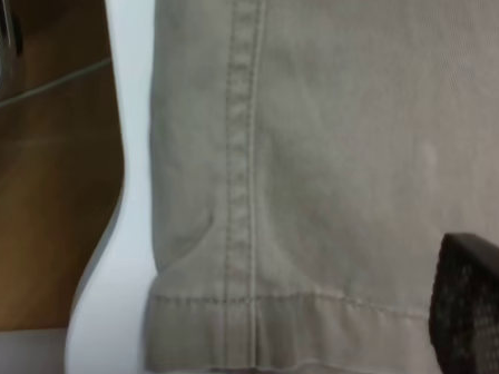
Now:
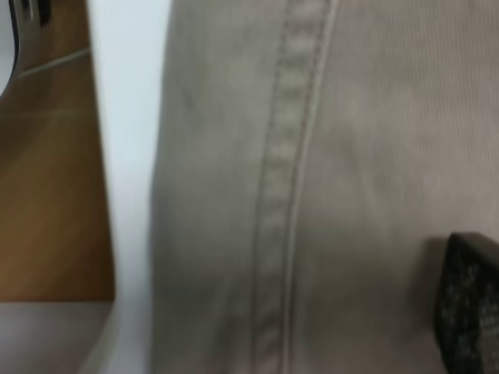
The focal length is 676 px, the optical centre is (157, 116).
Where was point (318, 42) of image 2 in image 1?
out of view
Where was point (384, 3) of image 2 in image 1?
out of view
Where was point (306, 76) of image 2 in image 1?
[252, 5]
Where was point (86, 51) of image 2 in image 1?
[57, 83]
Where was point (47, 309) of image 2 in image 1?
[23, 337]
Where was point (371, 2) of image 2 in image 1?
out of view
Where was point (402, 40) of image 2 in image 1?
out of view
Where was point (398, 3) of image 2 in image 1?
out of view
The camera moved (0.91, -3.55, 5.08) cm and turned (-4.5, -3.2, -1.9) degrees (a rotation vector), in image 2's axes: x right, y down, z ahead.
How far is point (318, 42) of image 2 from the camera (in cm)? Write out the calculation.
In image 1: out of view, so can't triangulate
Depth by eye ≈ 12.6 cm
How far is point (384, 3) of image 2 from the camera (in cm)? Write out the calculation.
In image 1: out of view, so can't triangulate
Depth by eye ≈ 12.4 cm
